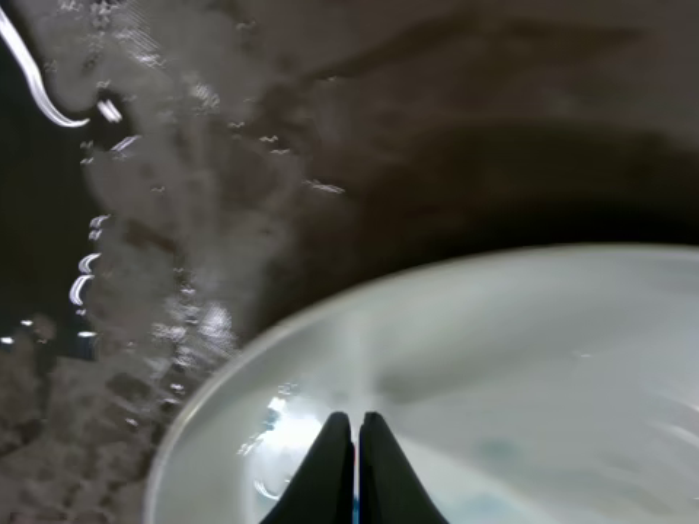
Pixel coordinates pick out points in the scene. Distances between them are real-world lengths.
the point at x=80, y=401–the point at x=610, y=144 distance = 0.145 meters.
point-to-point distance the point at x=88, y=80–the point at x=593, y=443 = 0.124 meters.
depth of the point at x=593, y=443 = 0.098 meters.
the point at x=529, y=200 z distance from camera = 0.083 meters.
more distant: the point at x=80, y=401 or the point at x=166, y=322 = The point at x=80, y=401.
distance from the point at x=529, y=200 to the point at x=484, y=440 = 0.054 meters.
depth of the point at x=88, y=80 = 0.088 meters.
